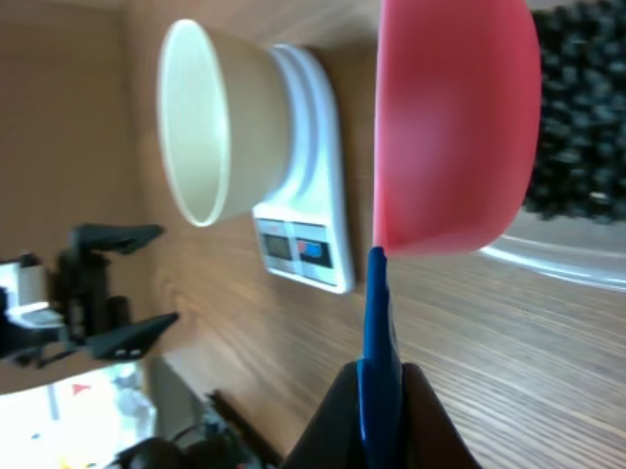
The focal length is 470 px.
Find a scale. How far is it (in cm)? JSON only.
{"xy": [300, 220], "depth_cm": 42.7}
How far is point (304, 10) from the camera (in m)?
0.42
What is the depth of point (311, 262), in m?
0.43
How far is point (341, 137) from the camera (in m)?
0.40
